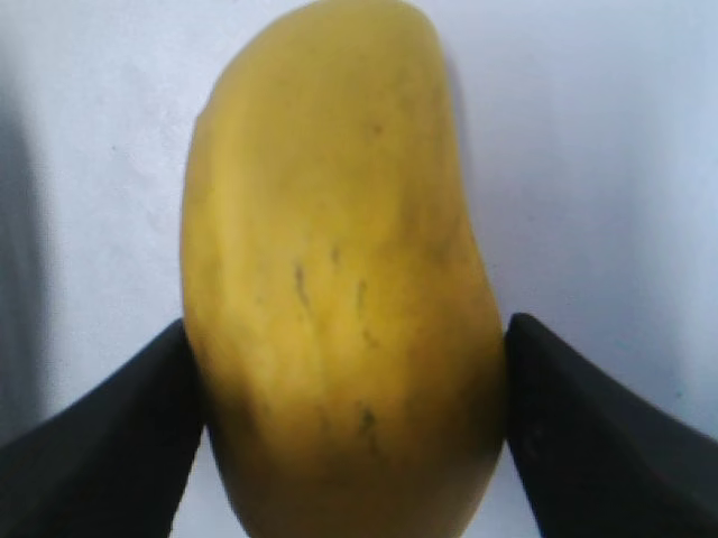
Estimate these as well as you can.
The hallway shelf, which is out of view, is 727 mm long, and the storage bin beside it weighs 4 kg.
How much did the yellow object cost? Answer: The photo can't show what the yellow object cost.
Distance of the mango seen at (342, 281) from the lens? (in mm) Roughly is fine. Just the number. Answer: 84
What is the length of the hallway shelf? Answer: The hallway shelf is 727 mm long.
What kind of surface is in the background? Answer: A plain, pale whitish-grey surface
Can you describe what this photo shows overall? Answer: A close-up view shows a yellow, mango-like object with small dark specks, filling much of the frame. Dark, blurry gripper fingers reach in on either side of it near the bottom. The background is a plain, pale surface with a darker strip along the left edge.
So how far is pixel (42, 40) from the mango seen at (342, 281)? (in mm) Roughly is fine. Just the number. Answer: 92
